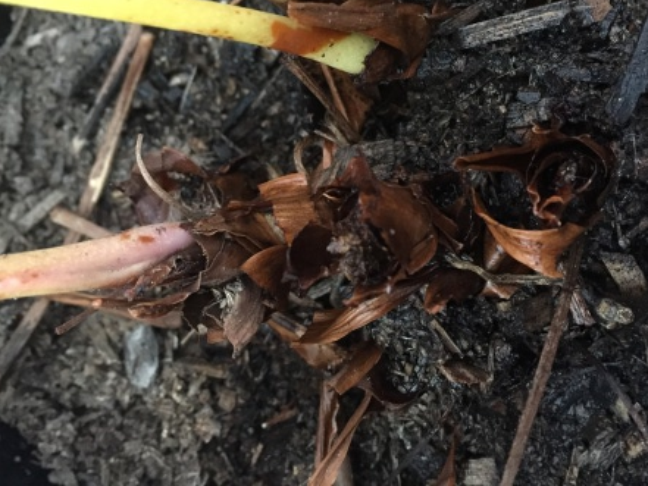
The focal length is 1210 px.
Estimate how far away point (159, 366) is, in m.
0.263
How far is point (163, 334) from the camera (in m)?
0.264
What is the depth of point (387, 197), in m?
0.206
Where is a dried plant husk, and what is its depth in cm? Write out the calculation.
Position in the image: (548, 191)
Edge pixels: (513, 257), (581, 135)
Size in the image = √((581 - 513)² + (257 - 135)²) = 140 px
Actual size ≈ 2.5 cm
Depth = focal length × actual size / size in the image = 1210 × 2.5 / 140 = 21.6 cm
